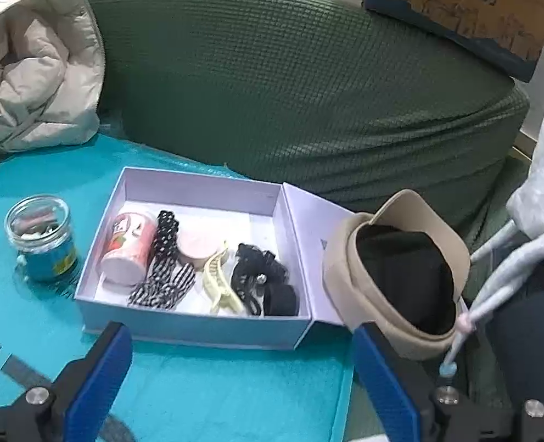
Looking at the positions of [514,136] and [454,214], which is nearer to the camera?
[514,136]

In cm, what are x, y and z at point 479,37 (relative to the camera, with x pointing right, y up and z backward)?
(29.4, 25.5, -35.4)

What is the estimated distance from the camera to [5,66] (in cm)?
45.4

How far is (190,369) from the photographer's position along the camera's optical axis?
0.968 feet

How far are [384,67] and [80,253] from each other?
0.484 m

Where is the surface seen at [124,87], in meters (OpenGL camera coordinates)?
(-0.267, 0.251, -0.549)

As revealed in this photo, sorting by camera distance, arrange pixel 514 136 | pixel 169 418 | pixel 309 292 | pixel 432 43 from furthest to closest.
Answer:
pixel 514 136 > pixel 432 43 > pixel 309 292 > pixel 169 418

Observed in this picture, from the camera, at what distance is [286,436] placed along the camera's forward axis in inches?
10.33

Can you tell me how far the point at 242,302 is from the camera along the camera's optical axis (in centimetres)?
35.8

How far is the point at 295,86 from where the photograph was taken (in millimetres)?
487

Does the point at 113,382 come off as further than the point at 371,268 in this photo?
No

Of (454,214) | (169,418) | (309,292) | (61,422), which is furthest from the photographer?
(454,214)

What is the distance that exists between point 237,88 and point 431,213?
0.358 m

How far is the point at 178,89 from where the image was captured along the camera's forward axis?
1.742 feet

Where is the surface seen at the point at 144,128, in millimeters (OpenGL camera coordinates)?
(-236, 176, -588)

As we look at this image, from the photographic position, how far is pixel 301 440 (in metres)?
0.262

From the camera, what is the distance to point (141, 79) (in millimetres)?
535

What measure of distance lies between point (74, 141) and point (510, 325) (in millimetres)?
692

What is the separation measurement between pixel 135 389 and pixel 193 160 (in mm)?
430

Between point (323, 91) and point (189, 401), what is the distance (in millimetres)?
444

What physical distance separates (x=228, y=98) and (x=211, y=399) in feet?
1.441

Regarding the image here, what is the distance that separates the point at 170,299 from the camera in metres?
0.338

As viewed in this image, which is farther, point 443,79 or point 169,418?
point 443,79
